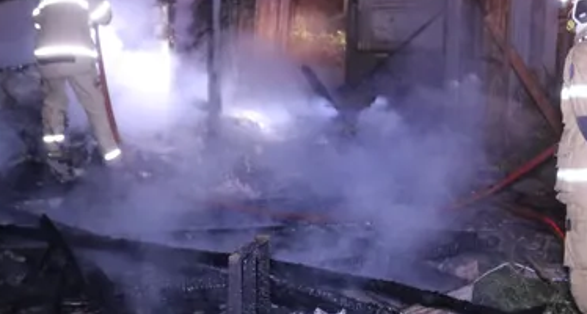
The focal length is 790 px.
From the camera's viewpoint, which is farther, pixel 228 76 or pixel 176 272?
pixel 228 76

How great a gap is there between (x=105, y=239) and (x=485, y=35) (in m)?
6.16

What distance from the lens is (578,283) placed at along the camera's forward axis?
4047mm

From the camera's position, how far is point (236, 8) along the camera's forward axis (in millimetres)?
12510

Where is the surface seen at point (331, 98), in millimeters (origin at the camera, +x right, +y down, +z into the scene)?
(584, -890, 11938)

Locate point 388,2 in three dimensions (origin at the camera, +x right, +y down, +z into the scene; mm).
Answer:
(1644, -2679, 13529)

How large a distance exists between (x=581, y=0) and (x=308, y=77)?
27.3 ft

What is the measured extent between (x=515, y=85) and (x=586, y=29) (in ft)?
21.1

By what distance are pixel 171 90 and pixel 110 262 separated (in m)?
5.38

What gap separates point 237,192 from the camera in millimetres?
8147

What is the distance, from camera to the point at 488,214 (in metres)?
7.30

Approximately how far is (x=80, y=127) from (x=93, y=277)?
5.04 m

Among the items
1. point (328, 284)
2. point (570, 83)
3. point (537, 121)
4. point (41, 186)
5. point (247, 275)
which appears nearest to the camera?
point (247, 275)

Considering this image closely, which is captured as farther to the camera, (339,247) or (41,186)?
(41,186)

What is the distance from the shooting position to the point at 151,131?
10.3 metres

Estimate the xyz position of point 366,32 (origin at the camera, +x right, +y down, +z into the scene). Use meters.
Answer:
(1.30, -2.22, 13.93)

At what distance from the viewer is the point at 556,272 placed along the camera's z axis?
213 inches

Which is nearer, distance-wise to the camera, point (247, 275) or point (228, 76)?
point (247, 275)

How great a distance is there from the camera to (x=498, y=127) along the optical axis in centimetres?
1009

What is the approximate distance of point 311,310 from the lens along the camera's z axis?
490cm

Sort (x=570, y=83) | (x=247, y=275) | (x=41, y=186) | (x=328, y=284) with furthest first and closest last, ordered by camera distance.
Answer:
(x=41, y=186) → (x=328, y=284) → (x=570, y=83) → (x=247, y=275)

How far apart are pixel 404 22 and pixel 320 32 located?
7.61 ft

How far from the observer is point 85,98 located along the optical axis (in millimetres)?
8479
